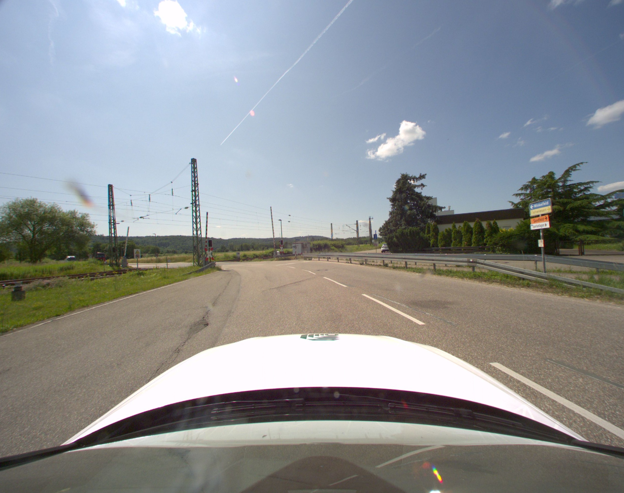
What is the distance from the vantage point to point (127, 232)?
3203 cm

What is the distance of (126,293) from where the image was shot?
929cm

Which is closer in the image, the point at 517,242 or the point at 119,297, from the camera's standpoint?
the point at 119,297

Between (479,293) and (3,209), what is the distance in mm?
63575

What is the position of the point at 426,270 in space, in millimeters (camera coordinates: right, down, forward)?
(5390, 1241, 11433)

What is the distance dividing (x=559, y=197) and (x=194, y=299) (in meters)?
44.6

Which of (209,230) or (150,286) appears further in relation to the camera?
(209,230)

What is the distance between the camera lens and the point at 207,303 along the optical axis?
6813 mm

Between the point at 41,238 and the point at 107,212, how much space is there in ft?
89.8

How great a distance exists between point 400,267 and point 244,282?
28.7 feet

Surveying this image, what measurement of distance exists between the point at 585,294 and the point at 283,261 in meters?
24.2

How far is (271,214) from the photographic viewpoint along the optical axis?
3266 centimetres

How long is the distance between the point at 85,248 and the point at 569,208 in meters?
81.4

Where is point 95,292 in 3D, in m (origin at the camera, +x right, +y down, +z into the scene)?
(-10.04, 2.14, 10.60)

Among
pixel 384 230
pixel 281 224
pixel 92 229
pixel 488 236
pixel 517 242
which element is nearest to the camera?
pixel 517 242

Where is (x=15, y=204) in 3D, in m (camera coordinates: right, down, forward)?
(-50.70, -6.72, 39.34)

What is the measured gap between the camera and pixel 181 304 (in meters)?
6.82

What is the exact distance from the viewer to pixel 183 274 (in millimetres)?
16062

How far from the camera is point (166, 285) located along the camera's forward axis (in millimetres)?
11899

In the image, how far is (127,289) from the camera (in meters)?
10.6

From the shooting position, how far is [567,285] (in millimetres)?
6734

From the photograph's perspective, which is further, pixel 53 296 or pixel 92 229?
pixel 92 229

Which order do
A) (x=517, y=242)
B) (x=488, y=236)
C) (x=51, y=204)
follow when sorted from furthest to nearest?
(x=51, y=204), (x=488, y=236), (x=517, y=242)
